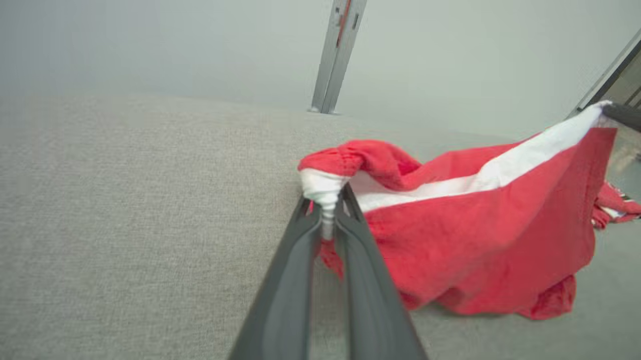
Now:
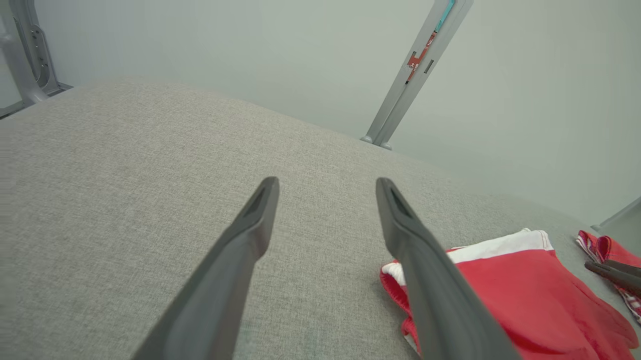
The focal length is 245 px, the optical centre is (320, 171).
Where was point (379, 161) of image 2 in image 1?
[320, 127]
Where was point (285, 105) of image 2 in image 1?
[218, 93]
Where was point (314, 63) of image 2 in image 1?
[236, 41]
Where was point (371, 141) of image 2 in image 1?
[318, 110]
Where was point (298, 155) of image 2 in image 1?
[226, 138]
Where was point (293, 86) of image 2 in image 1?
[220, 70]
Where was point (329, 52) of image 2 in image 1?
[248, 25]
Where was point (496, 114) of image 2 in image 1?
[430, 58]
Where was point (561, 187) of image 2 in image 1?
[503, 116]
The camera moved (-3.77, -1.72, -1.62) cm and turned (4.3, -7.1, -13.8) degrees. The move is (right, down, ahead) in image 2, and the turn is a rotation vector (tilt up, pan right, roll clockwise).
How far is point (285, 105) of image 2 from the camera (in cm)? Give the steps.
Match in image 1: (218, 93)
Lens distortion: small
Corrected for the turn = (218, 93) rotated by (-4.3, 7.1, 13.8) degrees = (271, 98)
Parallax in x = 271 − 285 = -14 px
Pixels from centre = 271 − 320 = -49 px
Depth = (focal length × move right − pixels from centre × move ahead) ÷ parallax = (245 × (-3.77) − (-49) × (-1.62)) ÷ (-14) = (-923.65 − 79.38) ÷ (-14) = -1003.03 ÷ (-14) = 71.6 cm
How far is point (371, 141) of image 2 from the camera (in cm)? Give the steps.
Match in image 1: (318, 110)
Lens distortion: small
Corrected for the turn = (318, 110) rotated by (-4.3, 7.1, 13.8) degrees = (360, 133)
Parallax in x = 360 − 371 = -11 px
Pixels from centre = 360 − 320 = 40 px
Depth = (focal length × move right − pixels from centre × move ahead) ÷ parallax = (245 × (-3.77) − 40 × (-1.62)) ÷ (-11) = (-923.65 − (-64.8)) ÷ (-11) = -858.85 ÷ (-11) = 78.1 cm
